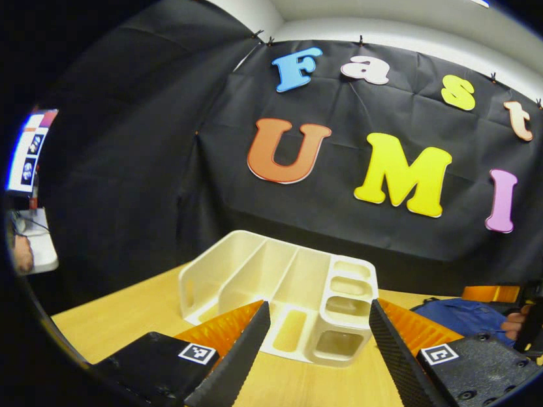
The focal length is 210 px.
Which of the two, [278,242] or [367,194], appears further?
[367,194]

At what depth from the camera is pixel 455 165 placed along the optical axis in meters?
0.56

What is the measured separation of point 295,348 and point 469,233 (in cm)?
77.0

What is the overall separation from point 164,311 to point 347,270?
1.460 feet

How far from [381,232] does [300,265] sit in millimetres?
378

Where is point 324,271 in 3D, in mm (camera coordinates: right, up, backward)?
(117, -178, -447)

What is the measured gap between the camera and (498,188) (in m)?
0.46

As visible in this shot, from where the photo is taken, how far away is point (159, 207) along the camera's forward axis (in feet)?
2.65

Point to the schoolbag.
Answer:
(465,314)

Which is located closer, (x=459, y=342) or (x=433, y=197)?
(x=459, y=342)

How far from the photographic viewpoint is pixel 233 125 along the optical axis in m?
0.84

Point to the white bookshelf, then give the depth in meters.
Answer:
[288, 295], 0.484 meters

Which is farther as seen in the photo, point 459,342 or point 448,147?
point 448,147

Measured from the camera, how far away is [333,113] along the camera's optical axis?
74.6cm

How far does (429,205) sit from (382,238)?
0.23m

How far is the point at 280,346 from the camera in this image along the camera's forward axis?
328 millimetres

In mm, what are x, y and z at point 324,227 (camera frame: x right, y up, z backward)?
(184, -98, -715)

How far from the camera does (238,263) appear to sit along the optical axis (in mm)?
527

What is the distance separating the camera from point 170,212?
84.8 centimetres

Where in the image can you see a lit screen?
[29, 152]
